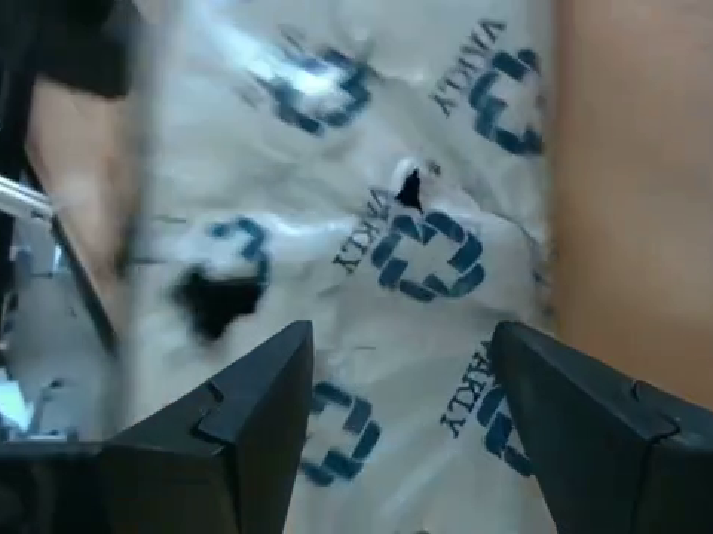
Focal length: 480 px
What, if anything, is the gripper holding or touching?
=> Nothing clearly held; it may be touching the plastic package.
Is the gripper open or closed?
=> Open
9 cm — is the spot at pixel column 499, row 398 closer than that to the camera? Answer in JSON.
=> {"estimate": false}
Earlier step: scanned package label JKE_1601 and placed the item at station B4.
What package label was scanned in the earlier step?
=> JKE_1601
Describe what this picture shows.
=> A black two-fingered gripper is above a pale, shiny plastic package printed with repeated blue logos and dark lettering, which has dark holes or patches on it and lies on a tan surface.
